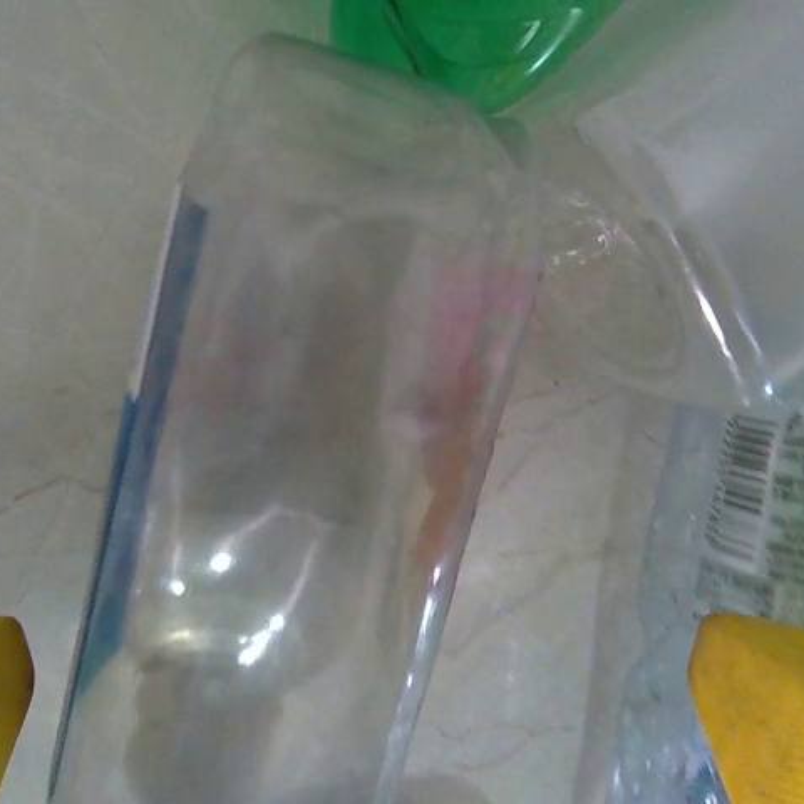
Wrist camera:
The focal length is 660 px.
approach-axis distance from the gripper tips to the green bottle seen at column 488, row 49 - 36 mm
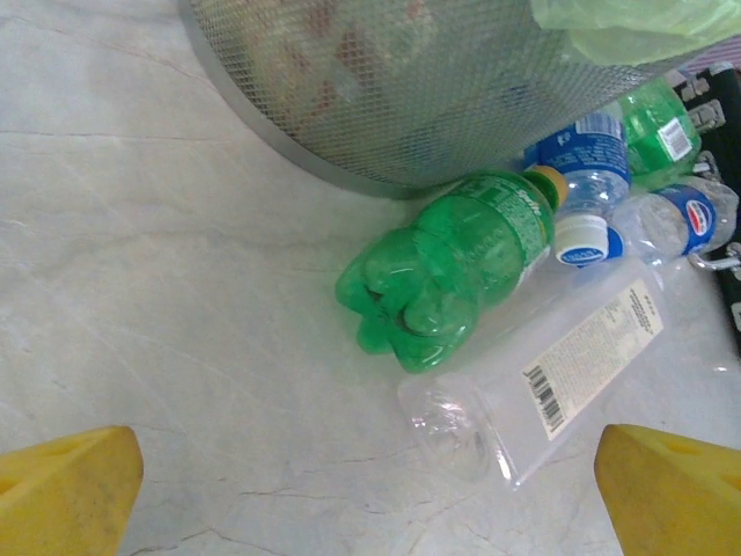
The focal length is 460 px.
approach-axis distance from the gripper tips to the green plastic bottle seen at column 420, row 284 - 97 mm
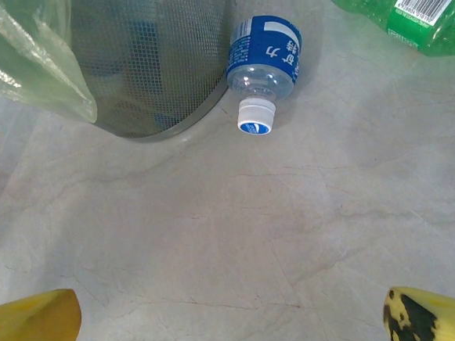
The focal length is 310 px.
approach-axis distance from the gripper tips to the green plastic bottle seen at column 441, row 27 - 171 mm
